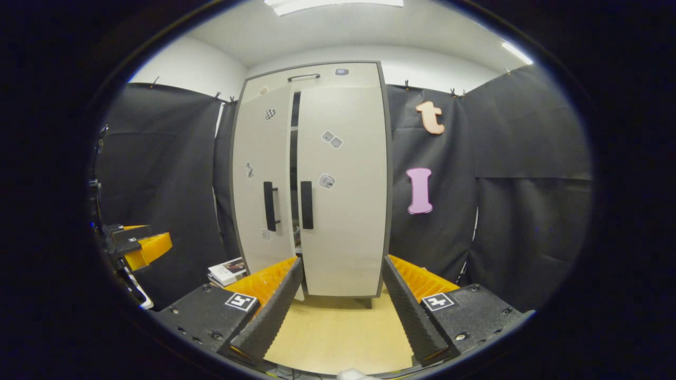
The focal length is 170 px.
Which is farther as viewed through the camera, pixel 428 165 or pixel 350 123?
pixel 428 165

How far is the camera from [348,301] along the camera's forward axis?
23.60 inches

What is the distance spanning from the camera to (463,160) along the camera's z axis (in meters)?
0.899

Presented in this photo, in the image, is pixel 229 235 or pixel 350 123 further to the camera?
pixel 229 235

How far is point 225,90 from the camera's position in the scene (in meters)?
0.913

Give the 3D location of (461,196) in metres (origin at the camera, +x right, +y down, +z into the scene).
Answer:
(0.826, 0.016, 0.926)

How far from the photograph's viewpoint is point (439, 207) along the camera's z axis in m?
0.969

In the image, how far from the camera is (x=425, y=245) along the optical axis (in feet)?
3.315

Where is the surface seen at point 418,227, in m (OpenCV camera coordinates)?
(0.519, 0.251, 1.005)

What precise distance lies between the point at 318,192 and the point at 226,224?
41.02 inches

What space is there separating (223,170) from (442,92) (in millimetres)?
1772

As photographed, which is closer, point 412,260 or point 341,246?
point 341,246

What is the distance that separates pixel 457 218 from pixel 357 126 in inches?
39.31

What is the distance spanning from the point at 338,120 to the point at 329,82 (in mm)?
193

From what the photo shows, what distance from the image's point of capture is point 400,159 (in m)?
0.989

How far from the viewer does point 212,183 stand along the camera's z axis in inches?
40.81

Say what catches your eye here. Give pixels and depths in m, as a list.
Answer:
- cabinet (338, 174): 0.451 m

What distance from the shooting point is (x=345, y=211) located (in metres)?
0.465
